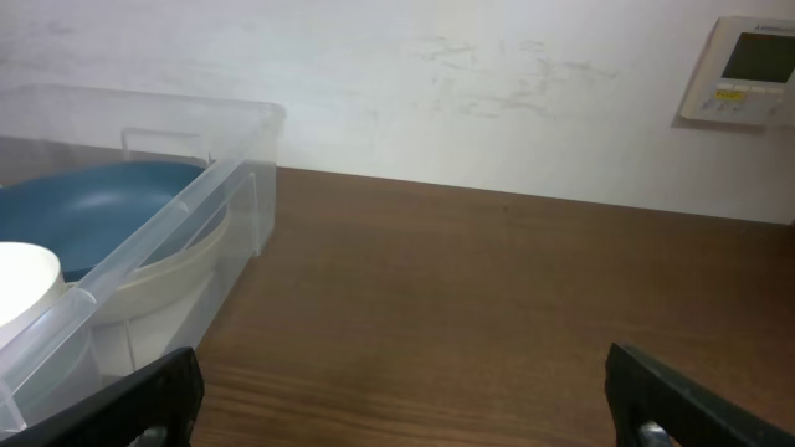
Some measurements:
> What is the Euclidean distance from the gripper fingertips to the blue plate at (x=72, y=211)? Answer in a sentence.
I'd put it at 0.43 metres.
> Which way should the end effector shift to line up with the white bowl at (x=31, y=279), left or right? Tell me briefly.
Left, judging by the image.
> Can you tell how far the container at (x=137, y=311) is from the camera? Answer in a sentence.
That's 0.25 metres.
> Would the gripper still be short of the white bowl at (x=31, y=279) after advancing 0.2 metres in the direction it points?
nope
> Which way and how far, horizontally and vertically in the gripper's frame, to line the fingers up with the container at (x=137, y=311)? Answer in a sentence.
You'd move 0.16 metres left and 0.08 metres down.
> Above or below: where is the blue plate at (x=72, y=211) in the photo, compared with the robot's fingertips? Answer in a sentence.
The blue plate at (x=72, y=211) appears above the robot's fingertips in the photo.
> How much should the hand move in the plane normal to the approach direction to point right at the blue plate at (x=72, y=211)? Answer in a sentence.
You'd move 0.32 metres left and 0.08 metres down.
